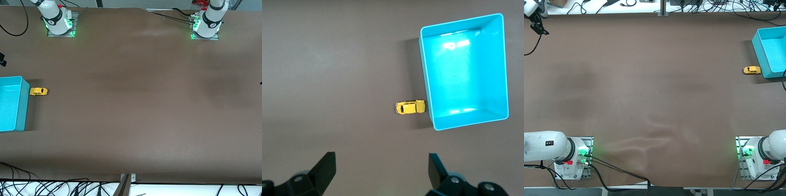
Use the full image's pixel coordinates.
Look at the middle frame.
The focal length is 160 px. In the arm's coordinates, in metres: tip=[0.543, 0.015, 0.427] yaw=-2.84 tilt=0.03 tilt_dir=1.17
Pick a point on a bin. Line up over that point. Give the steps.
Bin: at (427, 73)
Where the gripper would land: (392, 98)
Error right in the image ≈ 0.114 m
Error up in the image ≈ 0.089 m
Image right, in the arm's axes = (cos(yaw), sin(yaw)) = (cos(-2.84), sin(-2.84)) = (-0.955, -0.297)
Image up, in the arm's axes = (-sin(yaw), cos(yaw)) = (0.297, -0.955)
Move = error right × image right + error up × image up = 0.114 × (-0.955, -0.297) + 0.089 × (0.297, -0.955) = (-0.082, -0.119) m
Goal = tip + move = (0.543, 0.015) + (-0.082, -0.119) = (0.461, -0.104) m
Distance to move = √((-0.082)² + (-0.119)²) = 0.145 m
Lined up before moving (within 0.02 m)? 0.145 ≥ 0.02, so no
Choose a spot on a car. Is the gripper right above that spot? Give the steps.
Car: at (410, 107)
Where the gripper would land: (392, 98)
Error right in the image ≈ 0.066 m
Error up in the image ≈ -0.030 m
Image right, in the arm's axes = (cos(yaw), sin(yaw)) = (cos(-2.84), sin(-2.84)) = (-0.955, -0.297)
Image up, in the arm's axes = (-sin(yaw), cos(yaw)) = (0.297, -0.955)
Move = error right × image right + error up × image up = 0.066 × (-0.955, -0.297) + (-0.030) × (0.297, -0.955) = (-0.072, 0.009) m
Goal = tip + move = (0.543, 0.015) + (-0.072, 0.009) = (0.471, 0.024) m
Distance to move = √((-0.072)² + 0.009²) = 0.073 m
Lined up (within 0.02 m)? 0.073 ≥ 0.02, so no
